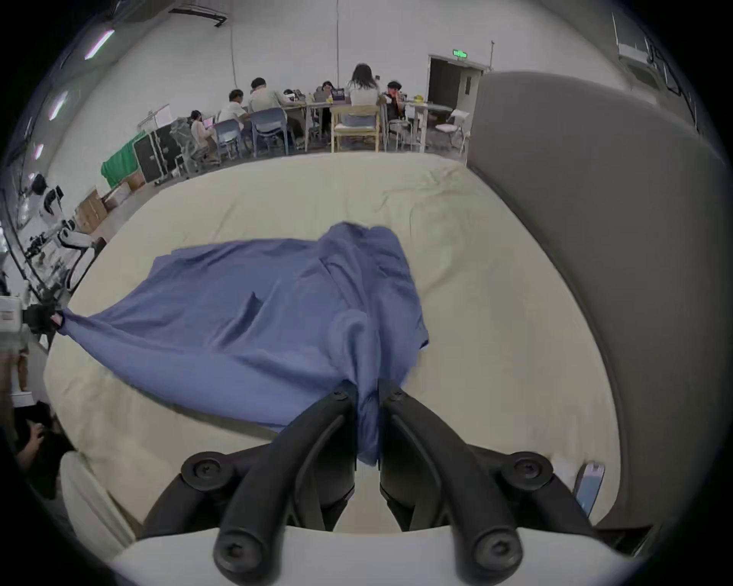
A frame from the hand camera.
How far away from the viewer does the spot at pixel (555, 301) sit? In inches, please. 13.9
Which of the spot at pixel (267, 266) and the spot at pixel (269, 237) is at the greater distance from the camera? spot at pixel (269, 237)
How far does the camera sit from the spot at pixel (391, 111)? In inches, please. 107.7
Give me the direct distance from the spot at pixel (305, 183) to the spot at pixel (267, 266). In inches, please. 18.1
